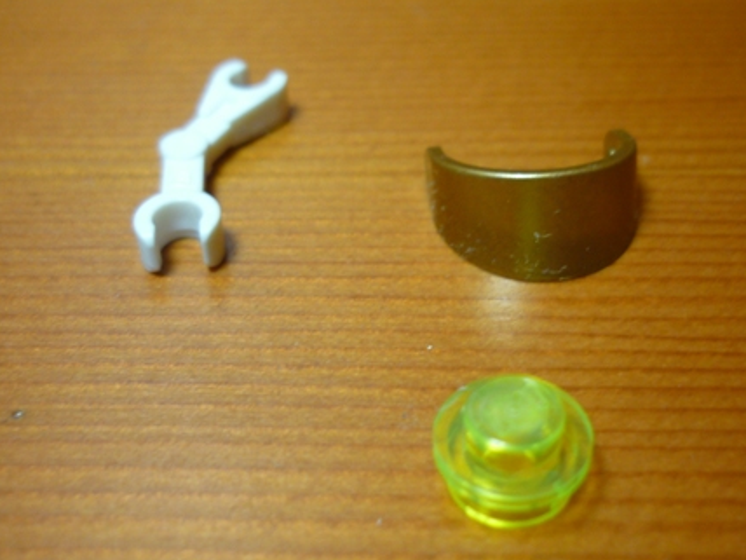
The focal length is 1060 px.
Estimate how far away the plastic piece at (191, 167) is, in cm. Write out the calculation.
Edges: (244, 61), (152, 273)
Physical size ≈ 1.6 cm
Size in the image = sqrt((244 - 152)^2 + (273 - 61)^2) = 231 px
Depth = focal length * physical size / size in the image = 1060 * 1.6 / 231 = 7.3 cm
